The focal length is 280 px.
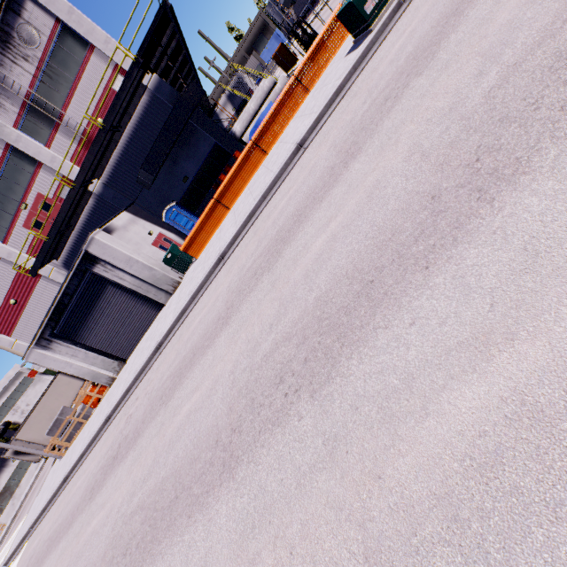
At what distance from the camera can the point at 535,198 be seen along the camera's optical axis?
2.51 metres

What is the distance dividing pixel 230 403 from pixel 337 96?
32.3 ft

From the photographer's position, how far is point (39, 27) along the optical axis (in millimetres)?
16141

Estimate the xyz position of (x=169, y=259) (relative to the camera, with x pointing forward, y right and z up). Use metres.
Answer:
(16.08, -6.46, 1.38)

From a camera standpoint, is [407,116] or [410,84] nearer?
[407,116]

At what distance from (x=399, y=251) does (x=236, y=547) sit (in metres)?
4.02

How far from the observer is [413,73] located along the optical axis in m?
5.83

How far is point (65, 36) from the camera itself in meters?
16.6

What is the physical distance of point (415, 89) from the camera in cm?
541

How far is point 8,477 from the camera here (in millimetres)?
37375

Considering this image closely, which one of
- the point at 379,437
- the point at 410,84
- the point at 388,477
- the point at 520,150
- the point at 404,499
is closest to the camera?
the point at 404,499

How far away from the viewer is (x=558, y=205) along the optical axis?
2328 mm

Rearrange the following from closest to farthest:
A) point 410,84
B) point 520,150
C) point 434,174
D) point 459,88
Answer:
point 520,150 < point 434,174 < point 459,88 < point 410,84

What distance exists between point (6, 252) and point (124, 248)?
44.0ft

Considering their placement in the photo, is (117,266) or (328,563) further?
(117,266)

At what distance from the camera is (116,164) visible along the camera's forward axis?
781 inches

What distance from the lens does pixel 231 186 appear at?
1427cm

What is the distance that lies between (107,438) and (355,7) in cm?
1861

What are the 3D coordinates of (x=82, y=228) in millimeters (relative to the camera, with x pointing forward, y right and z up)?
(21234, -15030, 4147)

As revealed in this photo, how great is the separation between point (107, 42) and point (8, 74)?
6.18 m

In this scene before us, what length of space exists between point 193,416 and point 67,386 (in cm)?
3228

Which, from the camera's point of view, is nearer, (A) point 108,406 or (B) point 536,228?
(B) point 536,228

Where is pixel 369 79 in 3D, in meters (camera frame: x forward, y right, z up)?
(7.90, 2.41, 5.69)
